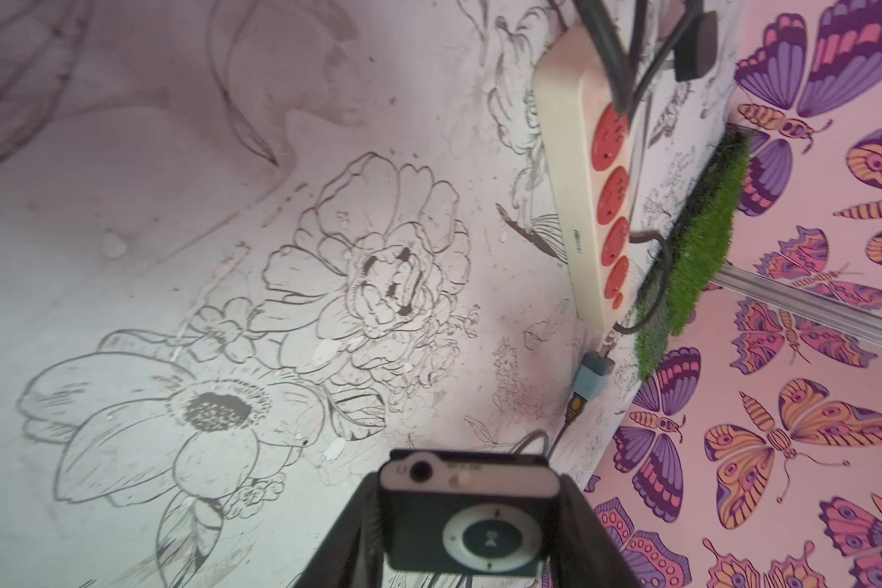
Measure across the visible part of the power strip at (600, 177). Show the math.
Physical span ~ 5.1 cm
Endpoints: (552, 187), (628, 172)
Span in pixels = sqrt((628 - 552)**2 + (187 - 172)**2) = 77 px
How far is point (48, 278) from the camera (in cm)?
9.2
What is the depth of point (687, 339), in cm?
83.3
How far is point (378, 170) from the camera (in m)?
0.148
